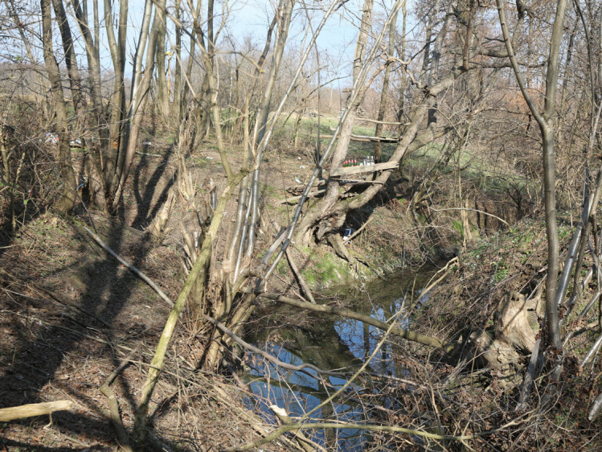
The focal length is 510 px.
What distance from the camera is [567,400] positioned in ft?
14.0

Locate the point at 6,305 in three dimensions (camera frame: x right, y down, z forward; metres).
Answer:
(-3.03, 0.82, 5.38)

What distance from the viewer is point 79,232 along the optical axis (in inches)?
328

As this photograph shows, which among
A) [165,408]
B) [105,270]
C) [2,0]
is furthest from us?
[105,270]

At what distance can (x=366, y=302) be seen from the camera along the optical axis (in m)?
10.5

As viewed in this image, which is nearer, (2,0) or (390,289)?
(2,0)

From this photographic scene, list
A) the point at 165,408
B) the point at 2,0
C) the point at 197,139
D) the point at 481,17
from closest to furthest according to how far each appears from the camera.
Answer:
1. the point at 165,408
2. the point at 2,0
3. the point at 481,17
4. the point at 197,139

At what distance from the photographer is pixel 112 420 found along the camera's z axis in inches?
150

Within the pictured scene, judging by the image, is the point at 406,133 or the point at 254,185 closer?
the point at 254,185

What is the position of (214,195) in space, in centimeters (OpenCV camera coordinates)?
(-112, -40, 665)

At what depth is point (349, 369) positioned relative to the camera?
7.38m

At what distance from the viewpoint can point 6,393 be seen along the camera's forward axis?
4.04 meters

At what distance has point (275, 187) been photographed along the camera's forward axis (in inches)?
530

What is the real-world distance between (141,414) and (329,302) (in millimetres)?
6579

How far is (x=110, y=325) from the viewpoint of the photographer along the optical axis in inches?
241

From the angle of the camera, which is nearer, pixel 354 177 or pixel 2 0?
pixel 2 0

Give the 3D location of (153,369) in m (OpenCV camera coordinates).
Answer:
(-1.07, 1.04, 3.73)

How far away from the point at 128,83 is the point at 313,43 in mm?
5828

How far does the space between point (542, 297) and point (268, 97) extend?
4041 millimetres

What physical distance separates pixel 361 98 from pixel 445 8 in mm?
3636

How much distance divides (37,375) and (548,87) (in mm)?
4684

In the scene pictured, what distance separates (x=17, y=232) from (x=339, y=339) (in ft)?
17.0

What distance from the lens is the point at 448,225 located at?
12886 millimetres
